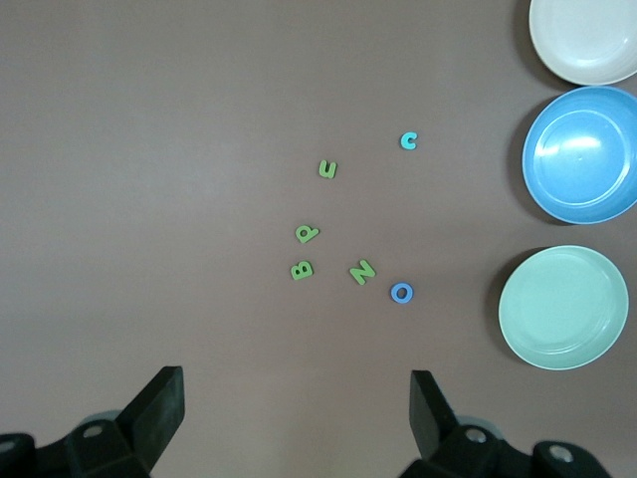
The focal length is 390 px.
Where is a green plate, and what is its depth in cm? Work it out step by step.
Location: (564, 298)
Endpoints: (564, 246), (564, 368)
Span in the image = 368 - 246 = 122 px
Real span: about 19.6 cm
Depth = focal length * real span / span in the image = 390 * 19.6 / 122 = 62.7 cm
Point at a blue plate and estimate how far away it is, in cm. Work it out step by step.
Location: (580, 146)
Endpoints: (579, 88), (579, 223)
Span in the image = 223 - 88 = 135 px
Real span: about 19.6 cm
Depth = focal length * real span / span in the image = 390 * 19.6 / 135 = 56.6 cm
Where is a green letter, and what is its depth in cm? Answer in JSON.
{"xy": [356, 273], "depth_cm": 61.0}
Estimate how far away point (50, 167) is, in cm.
59.8
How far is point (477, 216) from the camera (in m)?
0.60
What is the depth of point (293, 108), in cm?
58.1
